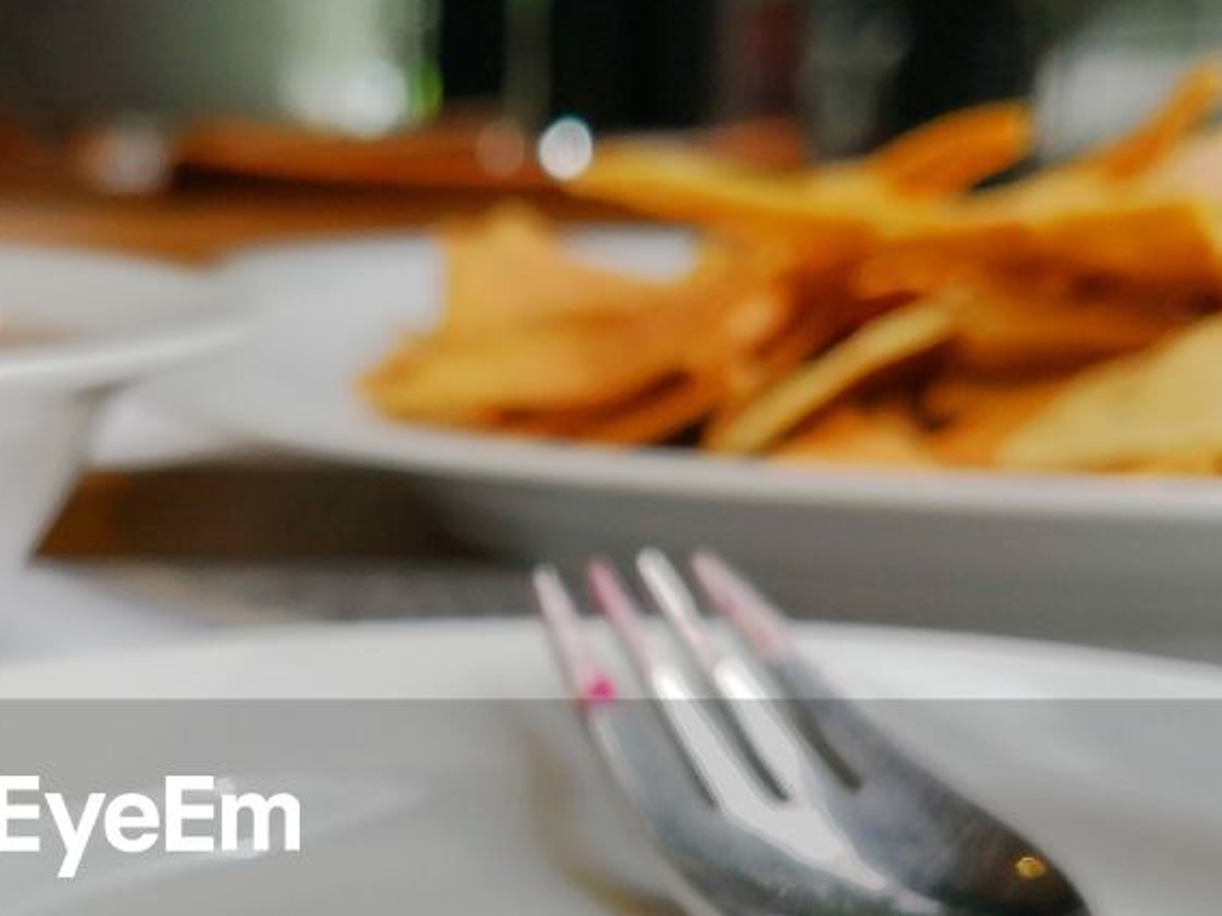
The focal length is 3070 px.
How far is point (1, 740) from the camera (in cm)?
27.7
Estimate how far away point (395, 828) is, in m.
0.285
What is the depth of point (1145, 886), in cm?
27.6
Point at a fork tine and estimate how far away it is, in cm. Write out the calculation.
Position in the image: (677, 701)
Edge pixels: (589, 563), (753, 811)
Apparent size = sqrt((753 - 589)**2 + (811 - 563)**2) = 297 px
Actual size ~ 2.8 cm
Distance from the camera = focal length * actual size / apparent size = 3070 * 2.8 / 297 = 28.9 cm
